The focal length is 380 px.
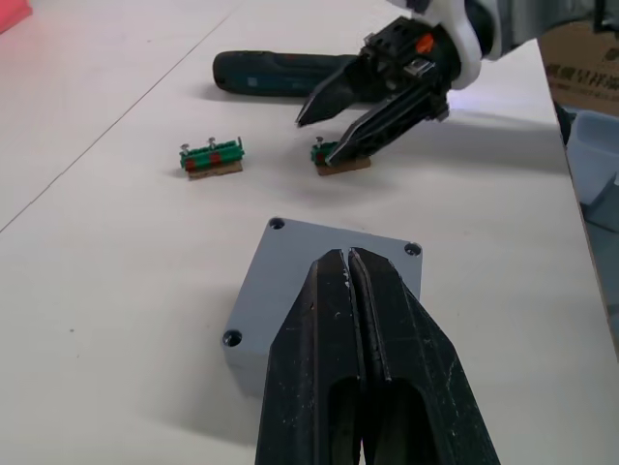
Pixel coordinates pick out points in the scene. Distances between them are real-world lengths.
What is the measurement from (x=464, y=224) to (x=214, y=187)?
0.184 m

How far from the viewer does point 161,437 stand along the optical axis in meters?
0.176

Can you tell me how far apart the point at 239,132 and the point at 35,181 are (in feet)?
0.546

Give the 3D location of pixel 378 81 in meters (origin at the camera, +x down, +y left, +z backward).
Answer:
(-0.111, -0.052, -0.282)

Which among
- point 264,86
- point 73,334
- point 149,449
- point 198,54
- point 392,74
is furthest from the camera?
point 198,54

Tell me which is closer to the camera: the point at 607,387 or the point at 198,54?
the point at 607,387

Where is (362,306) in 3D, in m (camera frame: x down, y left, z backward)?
(0.014, -0.010, -0.071)

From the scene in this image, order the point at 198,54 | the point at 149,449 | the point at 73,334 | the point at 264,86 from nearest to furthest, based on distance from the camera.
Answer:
1. the point at 149,449
2. the point at 73,334
3. the point at 264,86
4. the point at 198,54

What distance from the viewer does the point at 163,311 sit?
8.64 inches

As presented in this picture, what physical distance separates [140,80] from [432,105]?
31.0 centimetres

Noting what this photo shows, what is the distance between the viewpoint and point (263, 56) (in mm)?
344

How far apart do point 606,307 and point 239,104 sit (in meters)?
0.332

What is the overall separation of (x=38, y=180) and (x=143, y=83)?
0.157m

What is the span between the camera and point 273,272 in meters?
0.172

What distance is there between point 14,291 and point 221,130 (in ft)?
0.641

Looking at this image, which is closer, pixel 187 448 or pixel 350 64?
pixel 187 448

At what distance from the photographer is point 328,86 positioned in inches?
11.26

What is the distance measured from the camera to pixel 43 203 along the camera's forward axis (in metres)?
0.281

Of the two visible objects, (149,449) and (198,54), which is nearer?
(149,449)

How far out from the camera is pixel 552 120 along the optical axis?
0.357 meters

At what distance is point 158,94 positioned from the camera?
1.253 feet

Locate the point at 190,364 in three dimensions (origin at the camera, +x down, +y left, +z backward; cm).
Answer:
(7.0, 6.3, -19.9)

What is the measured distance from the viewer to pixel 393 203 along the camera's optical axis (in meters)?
0.275
